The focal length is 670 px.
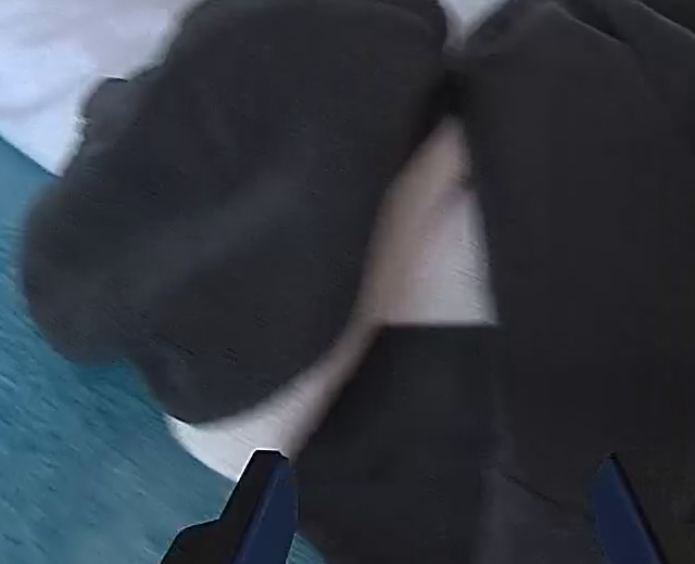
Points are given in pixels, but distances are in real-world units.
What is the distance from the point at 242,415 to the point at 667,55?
0.15 meters

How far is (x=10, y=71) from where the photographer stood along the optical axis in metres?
0.25

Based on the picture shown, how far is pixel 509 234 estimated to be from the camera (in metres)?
0.16

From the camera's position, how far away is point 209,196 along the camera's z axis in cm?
15.1

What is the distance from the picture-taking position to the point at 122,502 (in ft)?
0.60

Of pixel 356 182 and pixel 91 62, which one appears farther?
pixel 91 62

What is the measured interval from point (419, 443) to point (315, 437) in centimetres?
2.8

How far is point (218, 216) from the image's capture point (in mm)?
149

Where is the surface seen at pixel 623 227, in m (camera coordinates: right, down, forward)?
(0.068, -0.014, 0.155)

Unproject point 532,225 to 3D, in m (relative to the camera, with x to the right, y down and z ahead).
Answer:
(0.045, -0.014, 0.159)

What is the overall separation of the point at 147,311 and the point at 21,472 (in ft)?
0.26

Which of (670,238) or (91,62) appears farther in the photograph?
(91,62)

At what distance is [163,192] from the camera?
15.3 centimetres

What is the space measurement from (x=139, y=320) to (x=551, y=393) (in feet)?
0.32

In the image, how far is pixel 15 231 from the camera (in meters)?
0.22

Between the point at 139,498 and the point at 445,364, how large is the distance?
0.10m

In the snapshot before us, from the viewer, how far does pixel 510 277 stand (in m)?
0.16

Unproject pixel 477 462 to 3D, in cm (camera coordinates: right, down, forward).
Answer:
(3.2, 4.6, 16.4)

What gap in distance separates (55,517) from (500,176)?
0.16 meters

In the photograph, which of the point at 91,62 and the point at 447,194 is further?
the point at 91,62

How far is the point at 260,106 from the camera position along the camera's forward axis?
15.3cm
